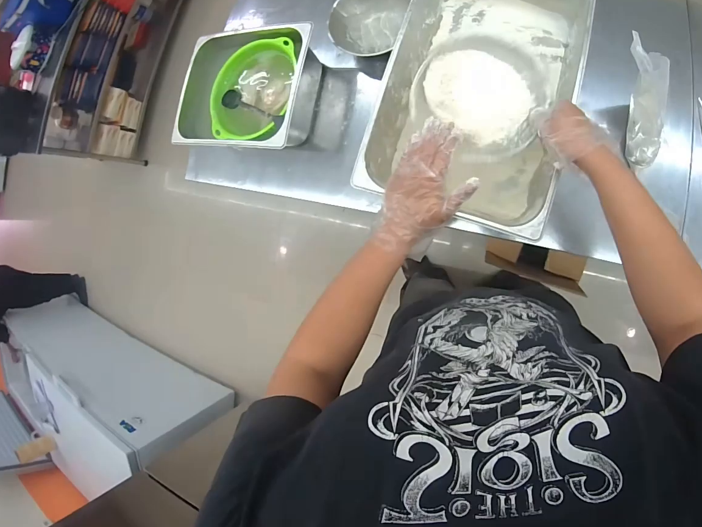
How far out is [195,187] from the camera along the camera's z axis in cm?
220.9

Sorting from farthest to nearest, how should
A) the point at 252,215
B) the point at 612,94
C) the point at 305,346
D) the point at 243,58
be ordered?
the point at 252,215 → the point at 243,58 → the point at 612,94 → the point at 305,346

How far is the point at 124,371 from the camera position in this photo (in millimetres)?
1909

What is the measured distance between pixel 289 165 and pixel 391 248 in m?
0.404

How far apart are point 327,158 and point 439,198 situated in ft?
1.187

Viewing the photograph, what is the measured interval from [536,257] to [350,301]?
0.620 m

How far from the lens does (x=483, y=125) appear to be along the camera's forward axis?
0.537 metres

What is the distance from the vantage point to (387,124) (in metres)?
0.636

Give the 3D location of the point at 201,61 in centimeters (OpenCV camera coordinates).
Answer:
(-37.5, -46.4, 74.4)

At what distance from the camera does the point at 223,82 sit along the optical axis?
2.465 ft

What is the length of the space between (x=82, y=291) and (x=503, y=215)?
3.101 metres

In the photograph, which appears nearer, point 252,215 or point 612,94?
point 612,94

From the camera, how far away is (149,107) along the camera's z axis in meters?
2.168

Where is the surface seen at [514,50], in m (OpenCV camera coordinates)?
(0.249, -0.341, 0.484)

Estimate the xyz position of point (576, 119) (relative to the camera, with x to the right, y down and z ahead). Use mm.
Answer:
(289, -189, 398)

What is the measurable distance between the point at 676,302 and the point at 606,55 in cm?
57.8

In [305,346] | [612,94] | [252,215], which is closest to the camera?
[305,346]

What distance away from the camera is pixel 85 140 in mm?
2020

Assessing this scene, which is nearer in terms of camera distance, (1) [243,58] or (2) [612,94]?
(2) [612,94]

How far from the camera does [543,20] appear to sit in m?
0.582

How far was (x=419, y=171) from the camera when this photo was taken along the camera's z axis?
518 mm

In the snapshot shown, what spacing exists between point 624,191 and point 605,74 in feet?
1.392
